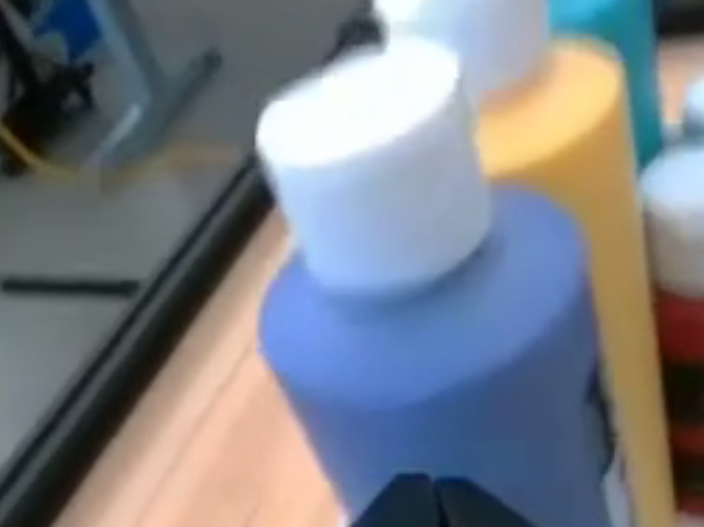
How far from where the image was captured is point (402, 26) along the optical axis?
6.05 inches

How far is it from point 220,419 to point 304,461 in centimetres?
4.6

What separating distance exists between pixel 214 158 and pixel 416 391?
243.9cm

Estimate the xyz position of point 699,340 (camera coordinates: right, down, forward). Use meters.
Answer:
(0.077, 0.017, 0.201)

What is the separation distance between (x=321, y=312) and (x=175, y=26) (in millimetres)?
3444

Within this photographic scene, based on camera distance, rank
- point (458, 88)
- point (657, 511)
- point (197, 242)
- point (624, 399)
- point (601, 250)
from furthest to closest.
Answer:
point (197, 242) → point (657, 511) → point (624, 399) → point (601, 250) → point (458, 88)

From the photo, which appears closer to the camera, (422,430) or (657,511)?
(422,430)

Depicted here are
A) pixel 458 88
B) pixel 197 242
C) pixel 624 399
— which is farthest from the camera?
pixel 197 242

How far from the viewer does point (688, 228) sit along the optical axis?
0.19 metres

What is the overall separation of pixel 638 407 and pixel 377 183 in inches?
4.03

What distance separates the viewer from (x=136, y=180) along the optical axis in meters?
2.53

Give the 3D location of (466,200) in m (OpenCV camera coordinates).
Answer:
(0.015, -0.008, 0.118)

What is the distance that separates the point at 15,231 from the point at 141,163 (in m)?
0.39

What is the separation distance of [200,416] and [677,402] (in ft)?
0.60

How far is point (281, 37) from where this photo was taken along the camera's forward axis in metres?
3.04

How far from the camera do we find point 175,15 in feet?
11.52

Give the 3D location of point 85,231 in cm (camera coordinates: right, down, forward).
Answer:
(-69.1, -7.8, 237.7)

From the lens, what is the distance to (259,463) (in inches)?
12.16

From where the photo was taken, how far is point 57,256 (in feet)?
7.60

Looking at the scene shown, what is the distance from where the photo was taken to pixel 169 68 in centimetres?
308.2

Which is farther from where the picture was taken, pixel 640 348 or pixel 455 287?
pixel 640 348

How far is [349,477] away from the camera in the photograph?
0.13 meters

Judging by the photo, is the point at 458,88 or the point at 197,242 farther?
the point at 197,242
